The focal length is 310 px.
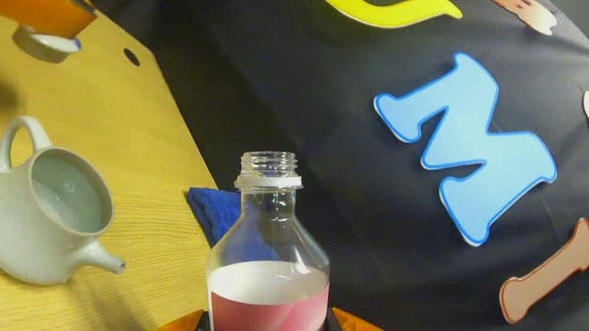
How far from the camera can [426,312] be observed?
0.474 m

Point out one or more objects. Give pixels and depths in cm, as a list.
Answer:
- blue cloth [218, 208]: 45.0 cm
- small white teapot lid [46, 43]: 11.3 cm

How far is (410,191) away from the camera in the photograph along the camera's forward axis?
521mm

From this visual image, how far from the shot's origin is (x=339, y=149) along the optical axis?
0.555 m

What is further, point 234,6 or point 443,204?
point 234,6

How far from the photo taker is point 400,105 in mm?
546

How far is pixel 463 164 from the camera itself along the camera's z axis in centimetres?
51.1

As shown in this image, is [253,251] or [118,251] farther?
[118,251]

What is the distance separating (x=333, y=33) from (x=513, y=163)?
0.491 meters

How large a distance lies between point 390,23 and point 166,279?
0.677m

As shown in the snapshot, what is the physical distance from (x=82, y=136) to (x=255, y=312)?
0.314 metres

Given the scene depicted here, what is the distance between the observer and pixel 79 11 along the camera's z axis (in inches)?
4.89

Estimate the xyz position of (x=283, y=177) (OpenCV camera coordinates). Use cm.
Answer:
(-0.4, 0.5, 12.1)

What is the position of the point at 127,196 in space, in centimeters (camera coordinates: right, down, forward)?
(-19.2, 3.8, 30.1)

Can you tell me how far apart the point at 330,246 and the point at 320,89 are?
1.141 feet

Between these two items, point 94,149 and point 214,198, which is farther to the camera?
point 214,198

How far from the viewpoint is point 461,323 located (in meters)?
0.456

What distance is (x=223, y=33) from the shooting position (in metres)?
0.638
